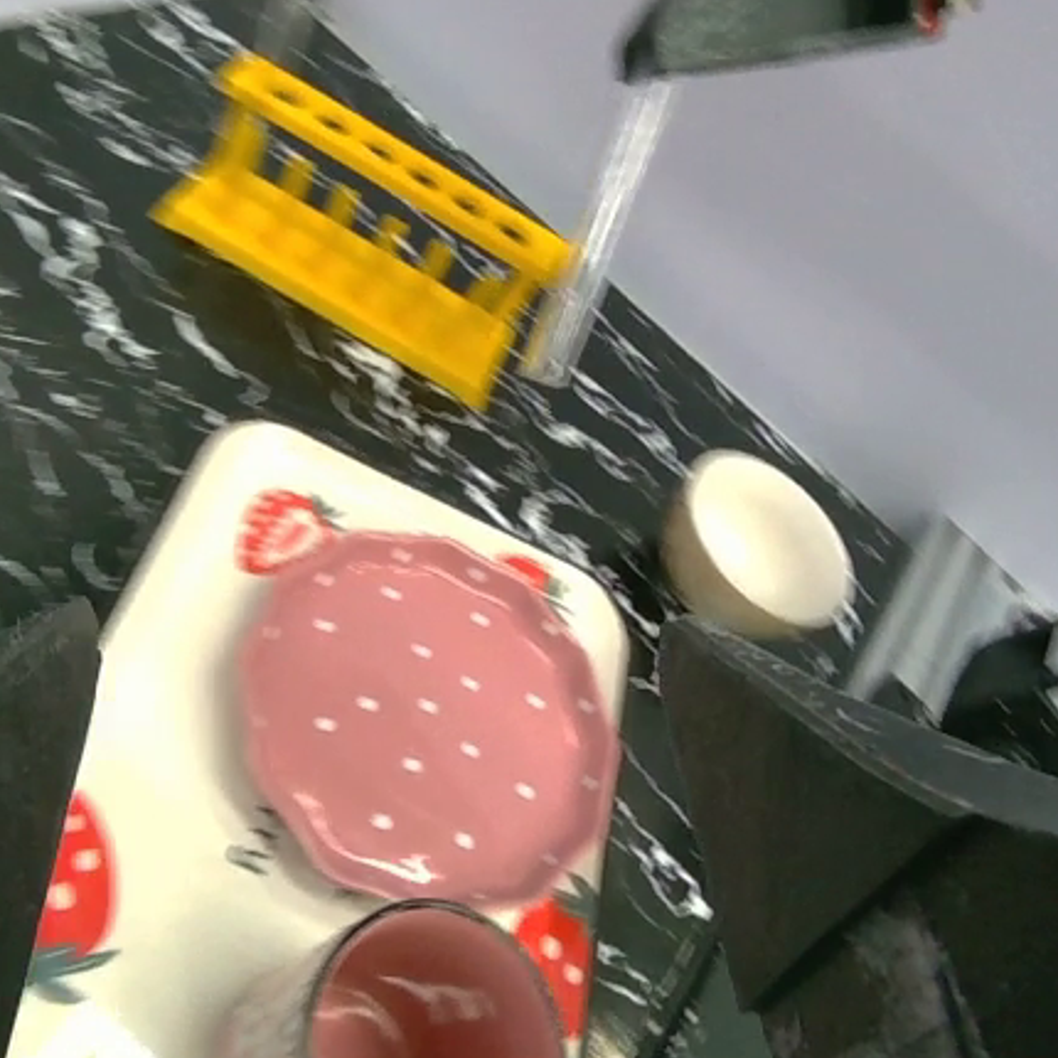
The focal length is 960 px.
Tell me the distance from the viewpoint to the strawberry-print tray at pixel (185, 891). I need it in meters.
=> 0.391 m from the camera.
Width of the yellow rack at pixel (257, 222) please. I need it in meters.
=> I'd put it at 0.116 m.
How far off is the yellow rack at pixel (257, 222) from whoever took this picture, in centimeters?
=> About 62.3 cm.
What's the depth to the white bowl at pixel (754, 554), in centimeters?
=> 59.6 cm from the camera.
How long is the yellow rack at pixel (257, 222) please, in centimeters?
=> 22.4 cm, roughly.
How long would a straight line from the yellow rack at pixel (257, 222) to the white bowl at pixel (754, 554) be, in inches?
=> Estimated: 15.0 in.
